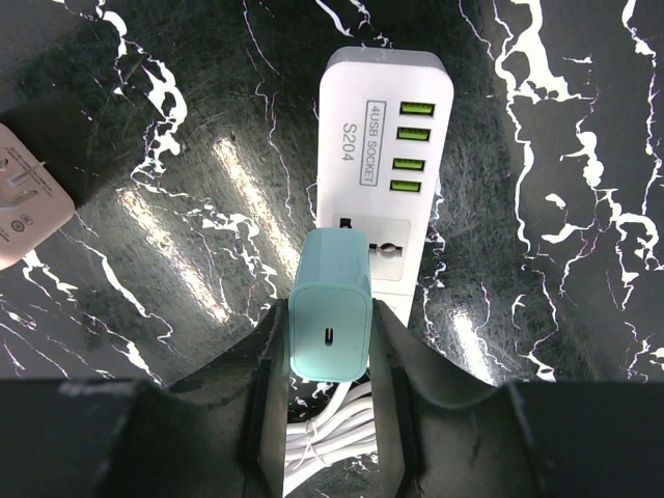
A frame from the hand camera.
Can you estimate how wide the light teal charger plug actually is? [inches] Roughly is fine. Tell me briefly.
Looks like 1 inch.

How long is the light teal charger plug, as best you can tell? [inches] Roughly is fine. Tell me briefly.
Probably 2 inches.

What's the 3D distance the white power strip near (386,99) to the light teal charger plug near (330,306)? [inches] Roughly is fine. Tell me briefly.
Roughly 3 inches in a straight line.

